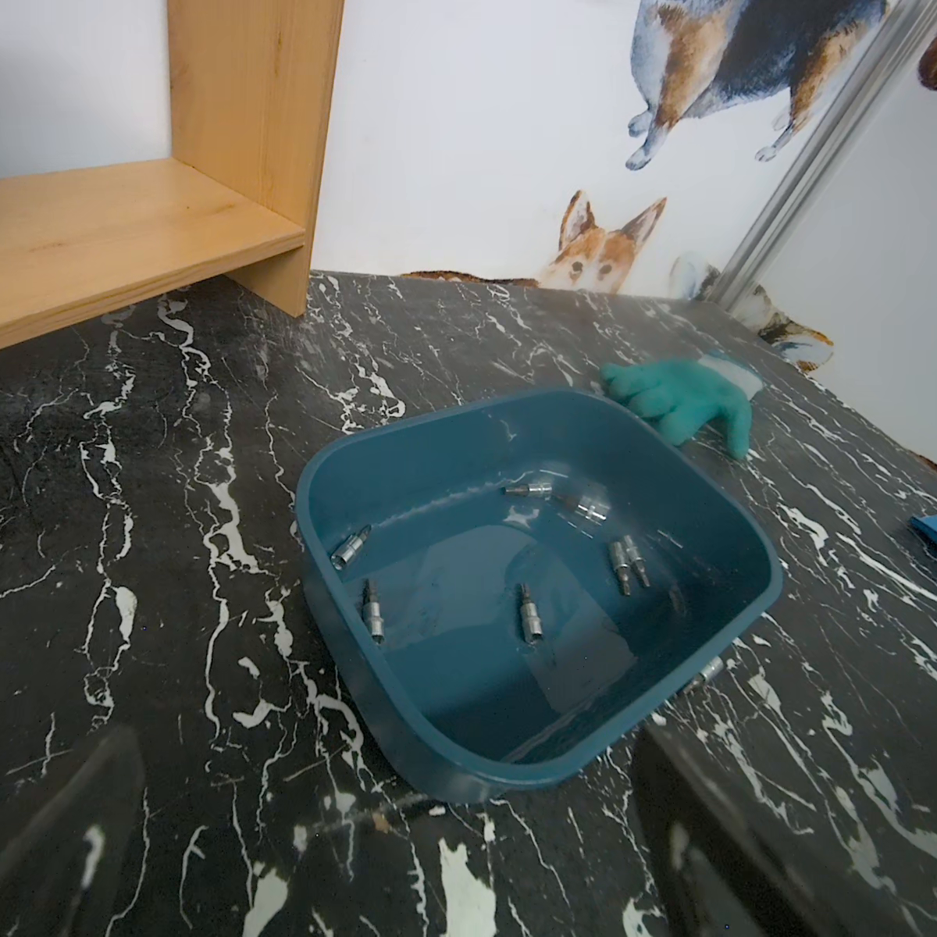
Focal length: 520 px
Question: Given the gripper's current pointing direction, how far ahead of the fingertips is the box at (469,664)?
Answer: About 12.9 cm.

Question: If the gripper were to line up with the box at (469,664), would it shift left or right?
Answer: Right.

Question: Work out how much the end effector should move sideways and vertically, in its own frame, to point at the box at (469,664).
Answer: Right by 4.0 cm, down by 11.8 cm.

